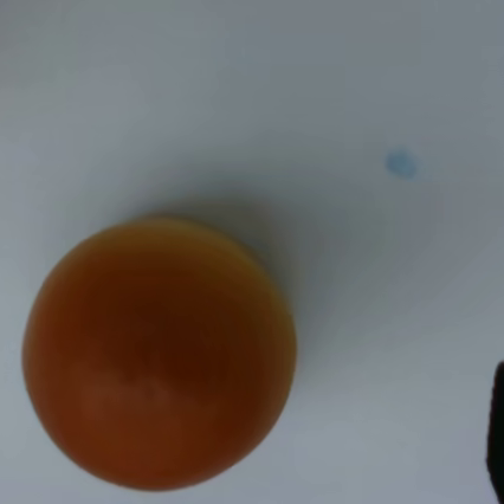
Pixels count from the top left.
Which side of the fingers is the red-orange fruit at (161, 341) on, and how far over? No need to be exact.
Left by 11 mm.
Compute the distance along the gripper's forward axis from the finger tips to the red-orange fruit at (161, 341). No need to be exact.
38 mm.
